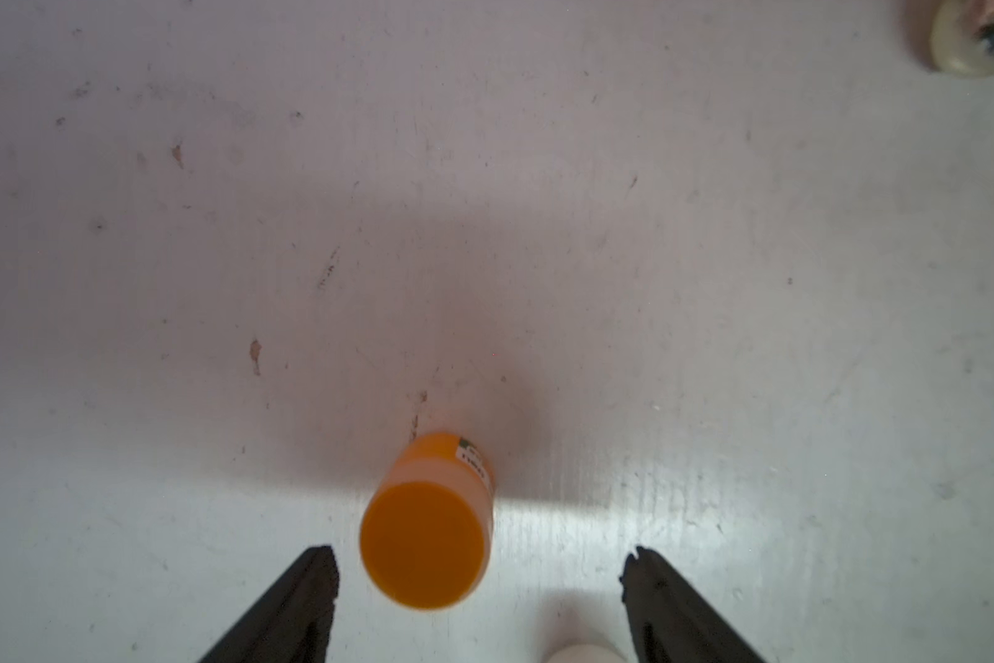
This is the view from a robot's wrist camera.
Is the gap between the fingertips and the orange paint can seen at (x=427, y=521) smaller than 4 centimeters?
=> yep
